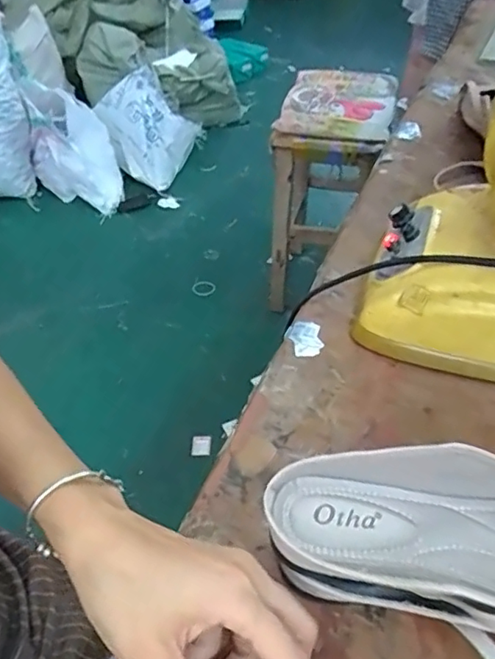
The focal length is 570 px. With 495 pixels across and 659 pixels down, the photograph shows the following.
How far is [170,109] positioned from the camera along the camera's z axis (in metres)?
2.193

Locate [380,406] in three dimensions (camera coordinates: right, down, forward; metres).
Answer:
(0.103, 0.060, 0.449)

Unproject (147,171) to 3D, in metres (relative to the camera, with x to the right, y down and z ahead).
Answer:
(-0.364, -0.576, 2.070)

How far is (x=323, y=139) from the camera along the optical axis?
4.085 feet

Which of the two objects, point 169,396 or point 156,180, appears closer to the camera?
point 169,396

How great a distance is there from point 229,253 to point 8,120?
0.974m

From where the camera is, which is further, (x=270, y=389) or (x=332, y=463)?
(x=270, y=389)

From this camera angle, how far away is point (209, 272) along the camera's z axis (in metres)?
1.843

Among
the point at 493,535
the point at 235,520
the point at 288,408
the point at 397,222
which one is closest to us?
the point at 493,535

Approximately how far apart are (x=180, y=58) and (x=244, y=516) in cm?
237.4

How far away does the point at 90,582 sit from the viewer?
10.89 inches

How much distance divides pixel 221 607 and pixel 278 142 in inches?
45.17

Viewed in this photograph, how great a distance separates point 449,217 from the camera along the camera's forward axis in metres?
0.514

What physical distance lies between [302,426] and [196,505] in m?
0.102

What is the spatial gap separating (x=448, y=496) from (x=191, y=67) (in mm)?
2417

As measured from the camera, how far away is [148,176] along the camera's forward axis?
2068 mm

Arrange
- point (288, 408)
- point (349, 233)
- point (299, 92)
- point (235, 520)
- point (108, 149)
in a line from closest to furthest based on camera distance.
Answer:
point (235, 520) < point (288, 408) < point (349, 233) < point (299, 92) < point (108, 149)

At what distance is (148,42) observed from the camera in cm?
242.6

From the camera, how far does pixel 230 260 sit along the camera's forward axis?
1842 mm

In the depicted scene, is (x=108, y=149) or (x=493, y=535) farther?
(x=108, y=149)

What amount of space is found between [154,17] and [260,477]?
2503 millimetres

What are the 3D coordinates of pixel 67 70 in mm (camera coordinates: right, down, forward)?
(-742, -1066, 2326)

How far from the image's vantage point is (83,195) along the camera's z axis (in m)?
2.040
